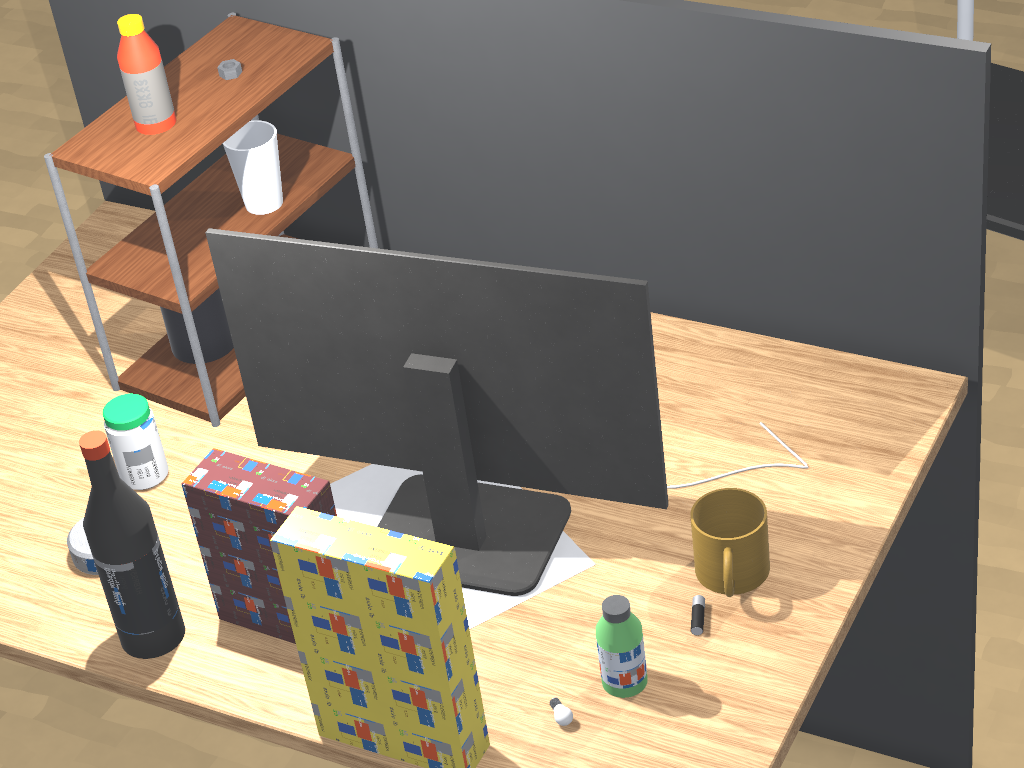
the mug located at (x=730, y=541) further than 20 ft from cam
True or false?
false

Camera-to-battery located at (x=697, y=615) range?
8.1 ft

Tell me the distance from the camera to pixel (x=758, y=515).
8.2 ft

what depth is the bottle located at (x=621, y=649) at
7.7 ft

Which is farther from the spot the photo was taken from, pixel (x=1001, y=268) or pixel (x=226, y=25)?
pixel (x=1001, y=268)

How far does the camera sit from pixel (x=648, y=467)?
8.0 ft

